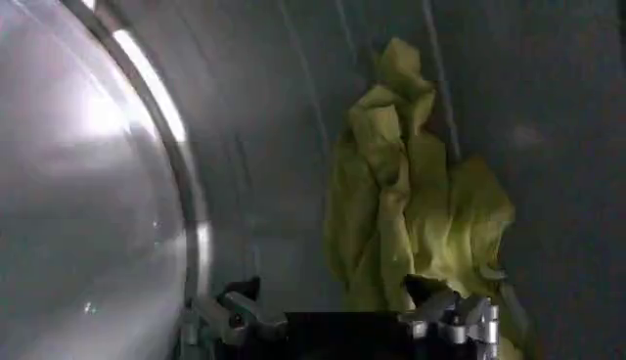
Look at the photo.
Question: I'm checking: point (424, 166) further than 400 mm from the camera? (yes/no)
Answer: No.

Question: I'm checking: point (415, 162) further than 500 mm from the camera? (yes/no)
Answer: No.

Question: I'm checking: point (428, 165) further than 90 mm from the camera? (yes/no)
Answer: Yes.

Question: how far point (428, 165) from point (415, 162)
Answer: Roughly 10 mm.

